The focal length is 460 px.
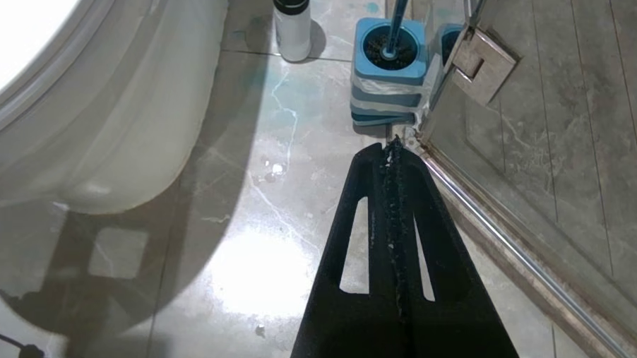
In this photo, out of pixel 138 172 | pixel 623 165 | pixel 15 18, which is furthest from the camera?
pixel 138 172

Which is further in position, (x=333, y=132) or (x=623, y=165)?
(x=333, y=132)

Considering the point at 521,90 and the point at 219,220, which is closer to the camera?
the point at 521,90

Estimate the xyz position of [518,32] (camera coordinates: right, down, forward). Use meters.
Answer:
(0.191, -0.142, 0.429)

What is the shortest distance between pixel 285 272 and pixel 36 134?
0.41 m

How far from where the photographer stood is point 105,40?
38.0 centimetres

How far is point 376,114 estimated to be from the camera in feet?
2.32

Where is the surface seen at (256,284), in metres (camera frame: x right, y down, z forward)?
(-0.097, 0.157, 0.689)

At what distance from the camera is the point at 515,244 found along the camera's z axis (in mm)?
658

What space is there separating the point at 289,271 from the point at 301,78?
1.108ft

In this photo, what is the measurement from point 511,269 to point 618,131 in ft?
0.98

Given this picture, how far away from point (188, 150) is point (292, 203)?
0.20m

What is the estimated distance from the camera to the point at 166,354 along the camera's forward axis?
0.66 meters

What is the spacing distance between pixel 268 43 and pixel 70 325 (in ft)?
1.83

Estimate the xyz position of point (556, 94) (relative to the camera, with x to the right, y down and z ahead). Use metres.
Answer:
(0.240, -0.087, 0.450)

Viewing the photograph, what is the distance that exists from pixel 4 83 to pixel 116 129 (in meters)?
0.21

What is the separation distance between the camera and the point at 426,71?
2.037 ft

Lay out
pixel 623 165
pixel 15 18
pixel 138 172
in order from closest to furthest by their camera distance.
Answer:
pixel 15 18 → pixel 623 165 → pixel 138 172

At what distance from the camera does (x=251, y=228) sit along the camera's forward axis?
28.24 inches

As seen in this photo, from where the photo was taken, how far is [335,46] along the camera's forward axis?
0.83 meters

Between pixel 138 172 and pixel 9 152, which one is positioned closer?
pixel 9 152

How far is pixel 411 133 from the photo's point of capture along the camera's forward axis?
715 mm

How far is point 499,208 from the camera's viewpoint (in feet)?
2.22
